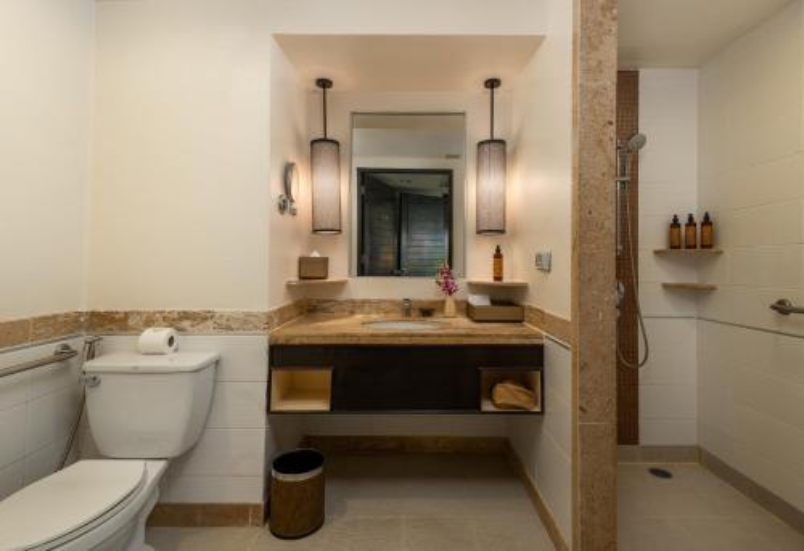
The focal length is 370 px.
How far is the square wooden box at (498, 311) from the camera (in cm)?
190.7
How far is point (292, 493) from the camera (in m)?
1.558
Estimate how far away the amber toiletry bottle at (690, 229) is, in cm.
206.6
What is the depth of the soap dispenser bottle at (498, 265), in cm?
215.0
